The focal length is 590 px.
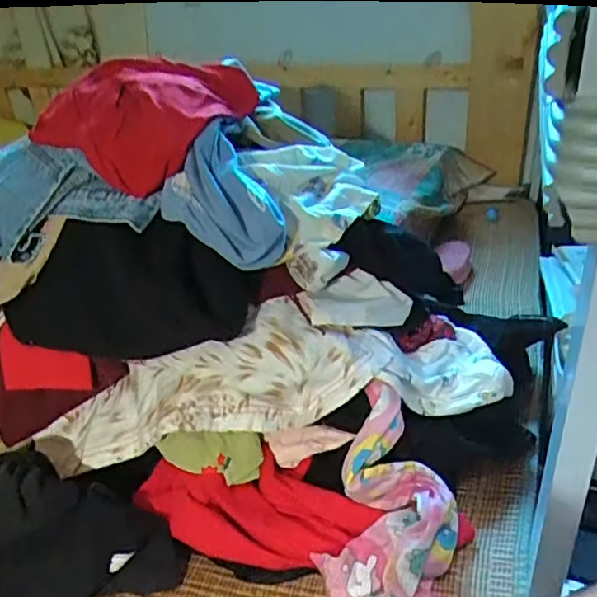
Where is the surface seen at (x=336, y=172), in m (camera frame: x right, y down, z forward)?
(0.042, -0.142, 0.667)

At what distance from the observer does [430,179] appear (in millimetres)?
1013

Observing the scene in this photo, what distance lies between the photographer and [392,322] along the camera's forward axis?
2.092 feet

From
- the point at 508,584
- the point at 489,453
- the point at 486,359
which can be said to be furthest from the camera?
the point at 486,359

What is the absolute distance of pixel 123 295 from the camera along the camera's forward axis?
56.1 cm

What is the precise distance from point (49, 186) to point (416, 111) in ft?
2.731

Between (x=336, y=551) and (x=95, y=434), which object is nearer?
(x=336, y=551)

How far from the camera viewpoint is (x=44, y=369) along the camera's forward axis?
0.630 meters

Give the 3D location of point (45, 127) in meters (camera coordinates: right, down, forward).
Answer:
(-0.283, -0.191, 0.661)

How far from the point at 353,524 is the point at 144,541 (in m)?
0.198

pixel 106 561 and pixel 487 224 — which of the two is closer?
pixel 106 561

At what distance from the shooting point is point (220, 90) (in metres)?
0.644

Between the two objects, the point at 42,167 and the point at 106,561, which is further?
the point at 42,167

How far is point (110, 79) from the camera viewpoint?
0.656 metres

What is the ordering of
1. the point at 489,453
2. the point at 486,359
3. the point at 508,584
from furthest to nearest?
the point at 486,359 → the point at 489,453 → the point at 508,584

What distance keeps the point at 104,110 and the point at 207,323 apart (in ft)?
0.858

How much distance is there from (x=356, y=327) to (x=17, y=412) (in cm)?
38.4

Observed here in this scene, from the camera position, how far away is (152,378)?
599mm

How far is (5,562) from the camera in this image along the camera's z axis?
534 mm

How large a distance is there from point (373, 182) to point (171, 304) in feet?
1.733

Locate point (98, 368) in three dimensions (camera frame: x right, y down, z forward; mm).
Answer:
(-213, 74, 629)

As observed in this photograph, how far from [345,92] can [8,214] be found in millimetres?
746

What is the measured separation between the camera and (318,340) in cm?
57.5
